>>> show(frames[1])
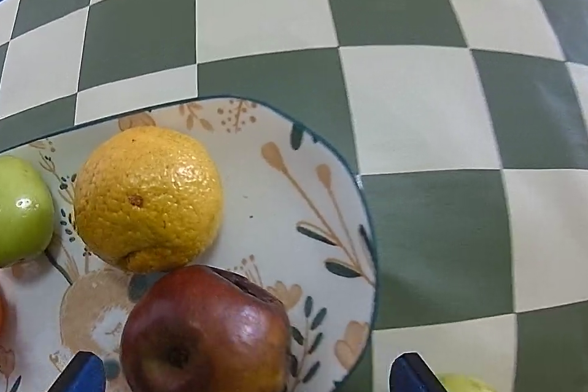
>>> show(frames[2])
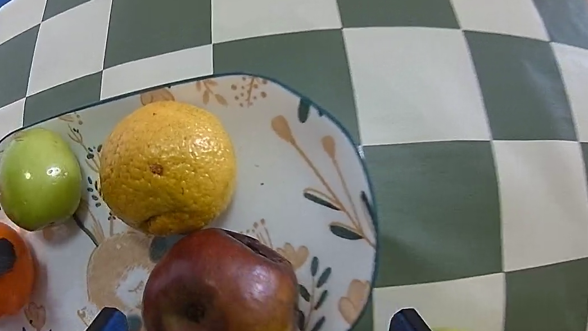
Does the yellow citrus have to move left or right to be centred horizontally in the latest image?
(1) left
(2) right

(2)

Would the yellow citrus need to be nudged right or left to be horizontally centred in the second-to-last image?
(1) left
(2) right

(2)

